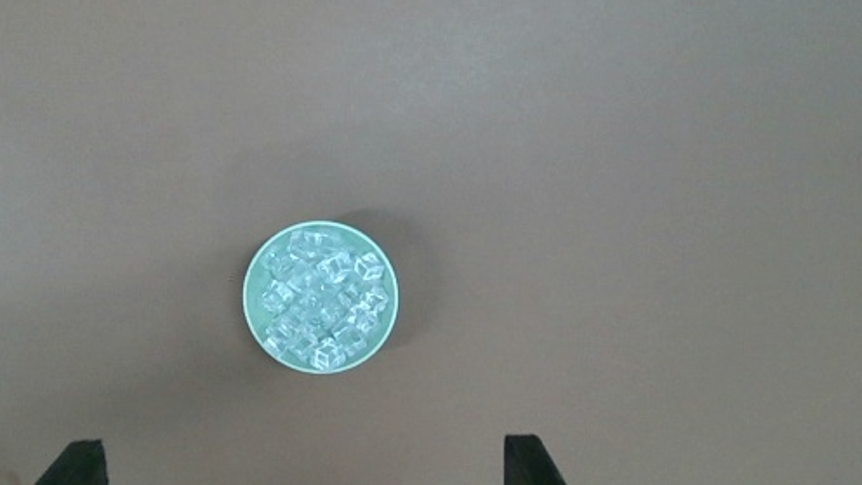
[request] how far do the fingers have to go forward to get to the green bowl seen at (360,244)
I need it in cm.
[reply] 42.2 cm.
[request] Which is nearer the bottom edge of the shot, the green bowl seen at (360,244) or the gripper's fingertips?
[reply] The gripper's fingertips.
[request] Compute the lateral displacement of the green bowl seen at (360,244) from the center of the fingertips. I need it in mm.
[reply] Right: 23 mm.
